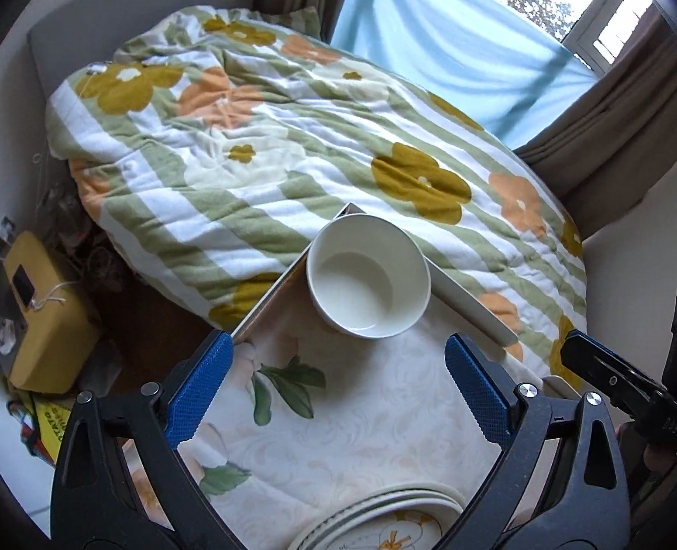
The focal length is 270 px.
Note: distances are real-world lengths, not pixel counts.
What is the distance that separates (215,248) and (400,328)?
14.27 inches

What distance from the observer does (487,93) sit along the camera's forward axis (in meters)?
0.91

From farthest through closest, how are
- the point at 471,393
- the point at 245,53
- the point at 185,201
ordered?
the point at 245,53 → the point at 185,201 → the point at 471,393

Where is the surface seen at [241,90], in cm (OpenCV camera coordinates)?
(-27.9, -51.9, 60.0)

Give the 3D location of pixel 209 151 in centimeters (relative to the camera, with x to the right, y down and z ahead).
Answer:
(-29.1, -27.3, 51.1)

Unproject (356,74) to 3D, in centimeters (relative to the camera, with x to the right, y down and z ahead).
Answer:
(5.9, -66.2, 71.6)

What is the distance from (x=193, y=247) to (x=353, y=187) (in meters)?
0.35

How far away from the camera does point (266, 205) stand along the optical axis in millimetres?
479

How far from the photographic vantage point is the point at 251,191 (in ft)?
1.59

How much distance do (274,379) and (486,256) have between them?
569mm

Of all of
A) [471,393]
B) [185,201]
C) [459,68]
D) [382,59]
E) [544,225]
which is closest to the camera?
[471,393]

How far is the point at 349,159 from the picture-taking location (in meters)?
0.58

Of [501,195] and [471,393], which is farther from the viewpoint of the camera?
[501,195]

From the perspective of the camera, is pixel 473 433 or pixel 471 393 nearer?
pixel 471 393

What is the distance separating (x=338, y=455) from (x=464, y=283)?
45.9 centimetres

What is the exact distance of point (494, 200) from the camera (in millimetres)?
699

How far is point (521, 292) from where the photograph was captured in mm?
610

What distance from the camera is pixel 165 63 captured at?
45.9cm

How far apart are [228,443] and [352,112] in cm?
78.3

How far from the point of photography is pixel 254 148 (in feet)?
1.77

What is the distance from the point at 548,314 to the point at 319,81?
96.3cm

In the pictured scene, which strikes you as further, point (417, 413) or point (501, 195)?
point (501, 195)

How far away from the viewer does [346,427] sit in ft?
0.71
